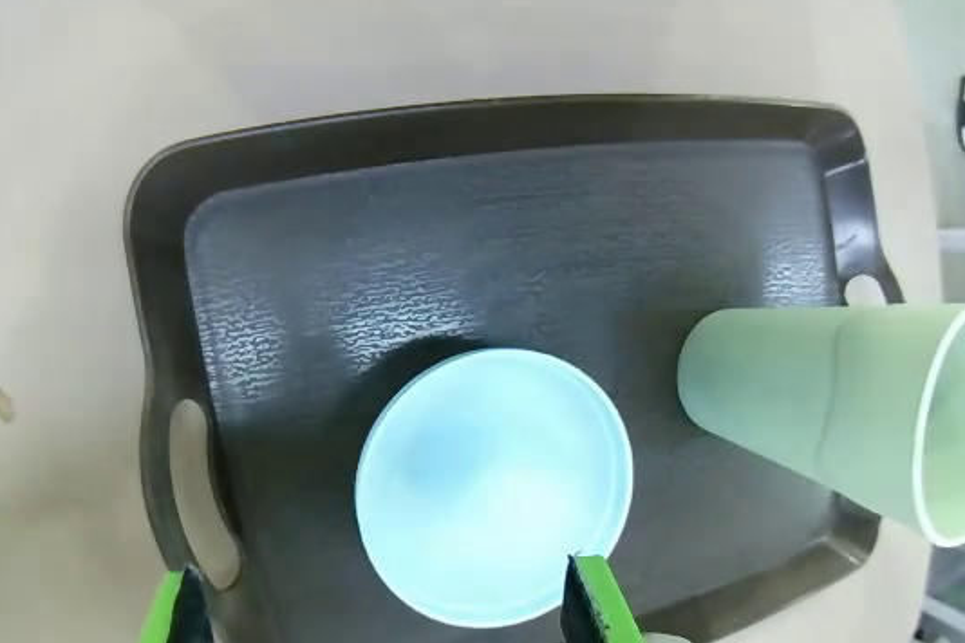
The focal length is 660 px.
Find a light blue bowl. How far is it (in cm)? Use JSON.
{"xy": [494, 474], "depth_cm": 24.8}
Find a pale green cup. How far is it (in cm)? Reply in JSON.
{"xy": [891, 405], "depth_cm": 17.6}
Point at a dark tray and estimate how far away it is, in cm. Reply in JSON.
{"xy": [322, 257], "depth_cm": 27.4}
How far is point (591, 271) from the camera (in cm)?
30.2
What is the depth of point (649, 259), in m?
0.309
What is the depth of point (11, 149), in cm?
23.5
